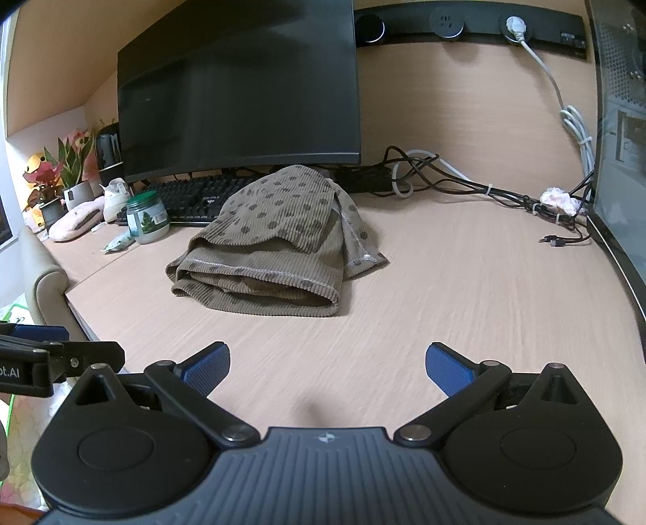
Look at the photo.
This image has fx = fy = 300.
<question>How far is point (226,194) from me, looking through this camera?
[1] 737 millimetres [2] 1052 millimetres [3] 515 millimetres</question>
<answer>[3]</answer>
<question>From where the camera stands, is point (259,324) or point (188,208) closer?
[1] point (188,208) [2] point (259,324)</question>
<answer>[2]</answer>
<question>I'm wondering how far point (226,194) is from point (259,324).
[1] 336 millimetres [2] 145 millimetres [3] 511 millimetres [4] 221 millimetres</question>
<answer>[1]</answer>
